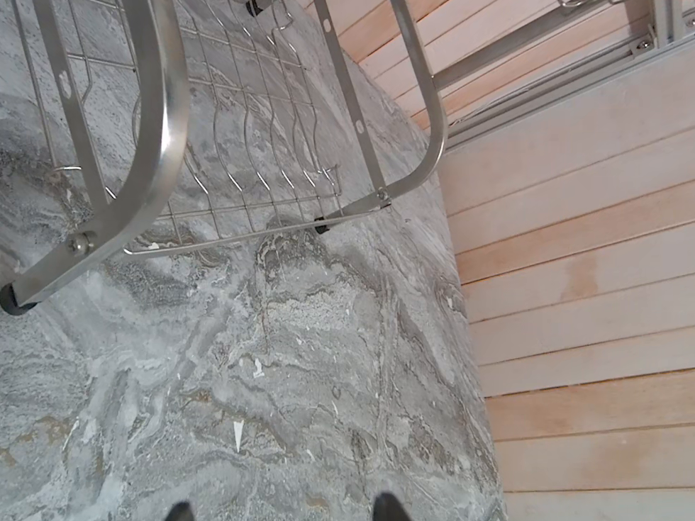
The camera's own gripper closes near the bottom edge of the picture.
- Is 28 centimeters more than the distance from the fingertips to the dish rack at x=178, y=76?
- Yes
